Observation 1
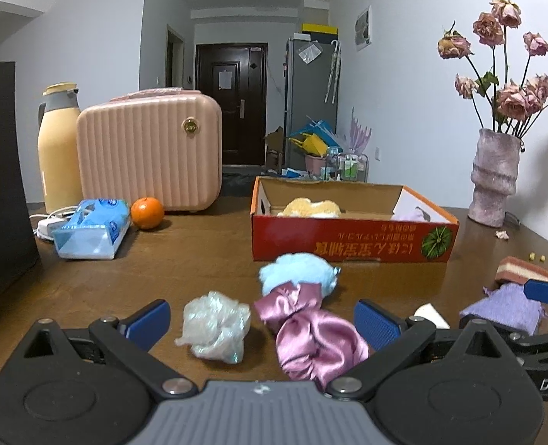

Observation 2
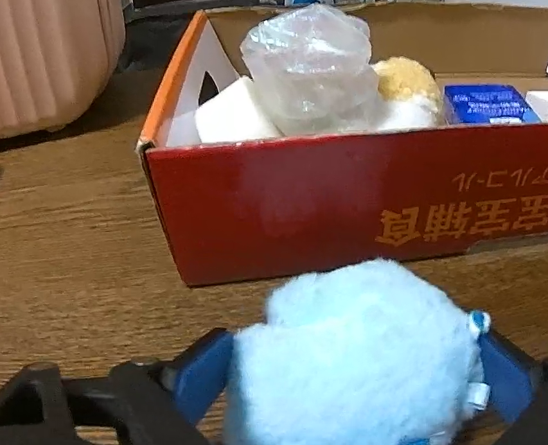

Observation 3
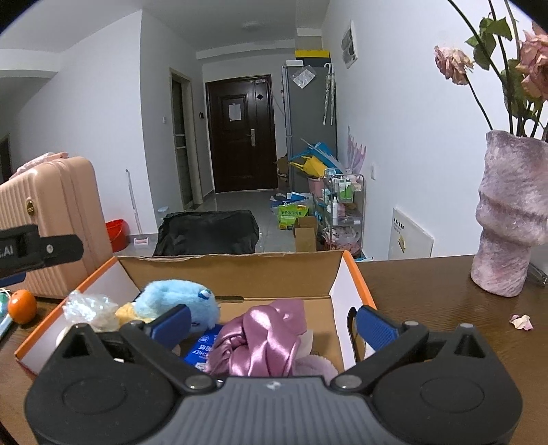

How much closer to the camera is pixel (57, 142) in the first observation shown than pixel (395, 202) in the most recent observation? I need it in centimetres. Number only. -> 73.2
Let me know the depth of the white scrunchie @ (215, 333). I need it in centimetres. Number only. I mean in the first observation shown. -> 21.5
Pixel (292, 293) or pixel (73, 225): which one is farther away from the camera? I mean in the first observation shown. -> pixel (73, 225)
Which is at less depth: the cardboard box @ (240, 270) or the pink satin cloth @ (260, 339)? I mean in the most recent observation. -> pink satin cloth
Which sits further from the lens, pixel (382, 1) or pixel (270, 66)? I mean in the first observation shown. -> pixel (270, 66)
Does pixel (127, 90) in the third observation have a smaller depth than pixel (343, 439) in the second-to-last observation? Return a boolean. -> false
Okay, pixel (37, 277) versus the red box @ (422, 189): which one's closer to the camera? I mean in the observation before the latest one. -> red box @ (422, 189)
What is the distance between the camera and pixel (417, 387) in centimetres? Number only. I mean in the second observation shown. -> 11.7
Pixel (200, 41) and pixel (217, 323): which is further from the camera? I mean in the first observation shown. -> pixel (200, 41)
